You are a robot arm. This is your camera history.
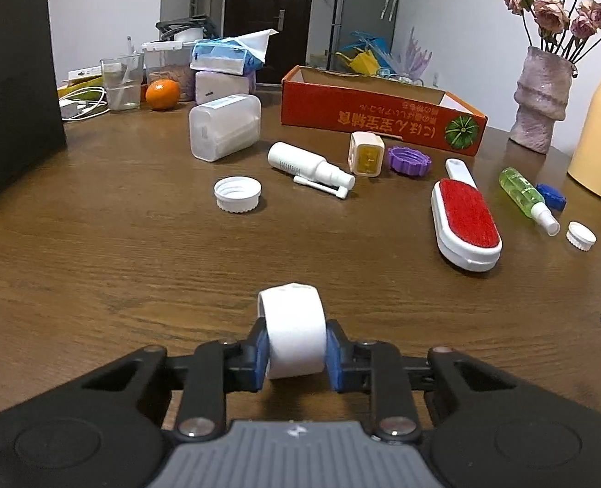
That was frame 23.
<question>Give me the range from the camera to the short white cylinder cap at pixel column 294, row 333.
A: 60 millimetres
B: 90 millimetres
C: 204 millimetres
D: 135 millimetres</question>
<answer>D: 135 millimetres</answer>
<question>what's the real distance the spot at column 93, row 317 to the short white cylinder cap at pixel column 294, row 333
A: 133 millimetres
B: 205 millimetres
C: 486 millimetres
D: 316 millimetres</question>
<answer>A: 133 millimetres</answer>
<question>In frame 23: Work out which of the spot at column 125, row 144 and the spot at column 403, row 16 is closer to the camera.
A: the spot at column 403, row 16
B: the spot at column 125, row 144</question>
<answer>B: the spot at column 125, row 144</answer>
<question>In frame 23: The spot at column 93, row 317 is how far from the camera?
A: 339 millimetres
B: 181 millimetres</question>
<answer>B: 181 millimetres</answer>
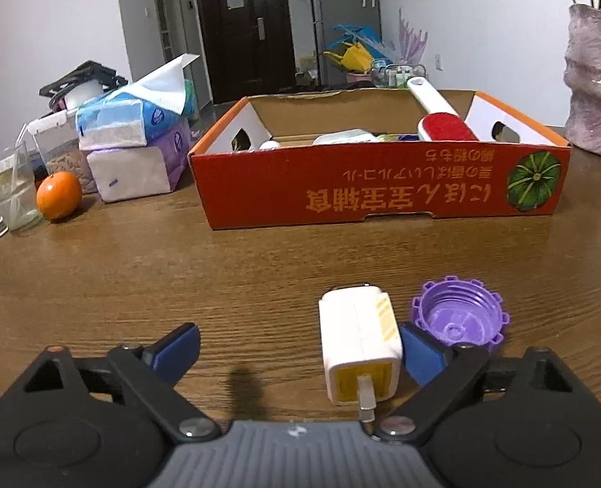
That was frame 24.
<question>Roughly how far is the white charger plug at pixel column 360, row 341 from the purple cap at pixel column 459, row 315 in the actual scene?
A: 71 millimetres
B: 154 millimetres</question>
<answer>A: 71 millimetres</answer>
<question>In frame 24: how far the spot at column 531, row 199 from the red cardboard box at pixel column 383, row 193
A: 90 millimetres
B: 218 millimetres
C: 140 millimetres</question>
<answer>C: 140 millimetres</answer>
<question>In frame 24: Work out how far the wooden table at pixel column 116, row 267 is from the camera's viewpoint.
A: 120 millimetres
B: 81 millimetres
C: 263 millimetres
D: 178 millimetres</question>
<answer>C: 263 millimetres</answer>
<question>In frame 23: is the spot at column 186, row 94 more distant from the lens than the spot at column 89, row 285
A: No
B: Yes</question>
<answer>B: Yes</answer>
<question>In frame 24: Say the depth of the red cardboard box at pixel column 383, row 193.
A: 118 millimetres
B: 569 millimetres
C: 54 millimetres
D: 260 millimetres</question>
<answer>D: 260 millimetres</answer>
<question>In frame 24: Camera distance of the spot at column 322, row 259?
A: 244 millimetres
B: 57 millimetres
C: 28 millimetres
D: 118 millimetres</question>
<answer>A: 244 millimetres</answer>
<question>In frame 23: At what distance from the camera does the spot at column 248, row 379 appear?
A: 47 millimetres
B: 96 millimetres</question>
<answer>B: 96 millimetres</answer>
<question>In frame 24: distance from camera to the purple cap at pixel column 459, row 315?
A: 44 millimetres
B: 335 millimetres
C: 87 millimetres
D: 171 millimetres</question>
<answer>D: 171 millimetres</answer>
